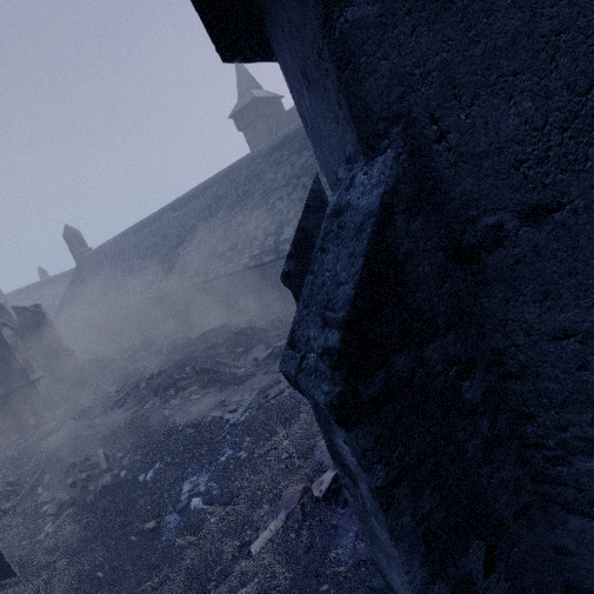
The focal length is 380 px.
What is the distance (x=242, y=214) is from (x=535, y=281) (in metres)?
21.5

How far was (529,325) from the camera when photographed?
207 cm

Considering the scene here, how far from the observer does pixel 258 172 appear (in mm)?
23209

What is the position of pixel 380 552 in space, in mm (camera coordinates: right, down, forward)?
(539, 1624, 2447)

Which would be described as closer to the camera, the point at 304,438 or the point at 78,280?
the point at 304,438

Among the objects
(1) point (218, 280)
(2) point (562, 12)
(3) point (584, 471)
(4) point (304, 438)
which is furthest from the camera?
(1) point (218, 280)

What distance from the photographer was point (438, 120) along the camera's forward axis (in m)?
1.88

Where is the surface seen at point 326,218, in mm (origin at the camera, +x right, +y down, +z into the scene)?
(203, -537, 2516)

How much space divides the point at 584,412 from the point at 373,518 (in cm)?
136

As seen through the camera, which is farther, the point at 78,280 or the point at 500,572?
the point at 78,280

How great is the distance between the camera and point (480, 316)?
7.28ft

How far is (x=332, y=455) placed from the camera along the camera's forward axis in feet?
8.35

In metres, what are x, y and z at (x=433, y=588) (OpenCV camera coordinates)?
(0.80, 1.70, 2.24)

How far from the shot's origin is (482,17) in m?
1.59

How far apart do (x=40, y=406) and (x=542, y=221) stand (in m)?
21.6

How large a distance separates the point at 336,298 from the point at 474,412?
115cm

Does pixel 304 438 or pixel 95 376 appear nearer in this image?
pixel 304 438

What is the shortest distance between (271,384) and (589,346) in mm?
10556

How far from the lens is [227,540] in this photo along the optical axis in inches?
259

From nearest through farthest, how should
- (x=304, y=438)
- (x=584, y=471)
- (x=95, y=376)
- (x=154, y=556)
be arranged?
1. (x=584, y=471)
2. (x=154, y=556)
3. (x=304, y=438)
4. (x=95, y=376)

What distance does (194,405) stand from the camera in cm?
1324

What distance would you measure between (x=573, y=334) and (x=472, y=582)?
1.68m

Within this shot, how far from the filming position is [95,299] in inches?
1452
